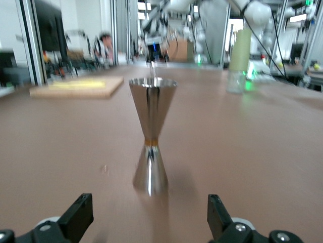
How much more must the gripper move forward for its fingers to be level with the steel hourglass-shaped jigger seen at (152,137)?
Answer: 39 mm
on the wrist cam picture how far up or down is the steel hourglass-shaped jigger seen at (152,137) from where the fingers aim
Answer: up: 44 mm
